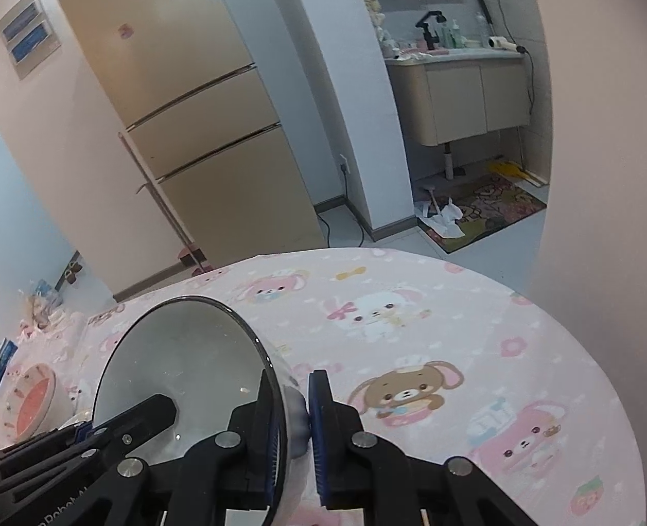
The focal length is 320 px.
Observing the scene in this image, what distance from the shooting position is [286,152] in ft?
3.704

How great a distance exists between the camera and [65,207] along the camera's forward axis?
138.7cm

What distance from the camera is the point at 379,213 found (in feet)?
4.868

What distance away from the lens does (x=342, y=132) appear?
129.5 centimetres

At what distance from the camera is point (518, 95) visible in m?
1.230

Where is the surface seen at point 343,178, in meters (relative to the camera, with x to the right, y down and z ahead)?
(0.114, -0.460, 1.681)

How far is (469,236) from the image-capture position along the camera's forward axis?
4.579 ft

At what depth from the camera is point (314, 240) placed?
139.3cm

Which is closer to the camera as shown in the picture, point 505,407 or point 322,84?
point 505,407

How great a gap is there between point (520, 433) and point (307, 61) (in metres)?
1.500

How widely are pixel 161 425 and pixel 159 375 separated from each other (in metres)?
0.025

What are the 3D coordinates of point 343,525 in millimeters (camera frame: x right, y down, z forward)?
(19, 175, 159)

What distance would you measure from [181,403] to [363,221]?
5.081 ft

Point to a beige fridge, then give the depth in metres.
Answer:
[207, 123], 0.992 metres

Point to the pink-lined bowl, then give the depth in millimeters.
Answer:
(35, 399), 274 millimeters

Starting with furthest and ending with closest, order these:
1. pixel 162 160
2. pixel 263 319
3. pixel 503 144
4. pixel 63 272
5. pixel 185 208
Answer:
pixel 63 272 → pixel 503 144 → pixel 185 208 → pixel 162 160 → pixel 263 319

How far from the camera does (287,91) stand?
4.748 ft

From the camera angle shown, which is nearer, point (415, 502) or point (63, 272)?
point (415, 502)

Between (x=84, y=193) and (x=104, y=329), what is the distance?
1.479m
